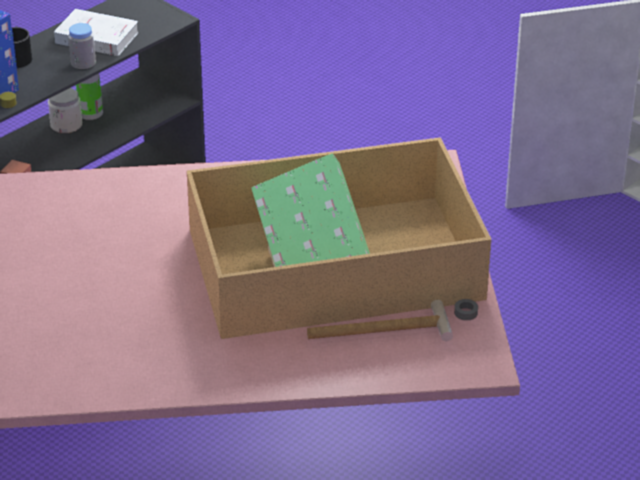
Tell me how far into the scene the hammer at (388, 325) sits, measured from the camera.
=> 395 centimeters
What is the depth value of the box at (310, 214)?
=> 403 centimeters
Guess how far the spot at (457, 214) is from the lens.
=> 417 centimeters
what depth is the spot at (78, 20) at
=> 489 centimeters
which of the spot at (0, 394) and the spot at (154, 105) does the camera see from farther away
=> the spot at (154, 105)
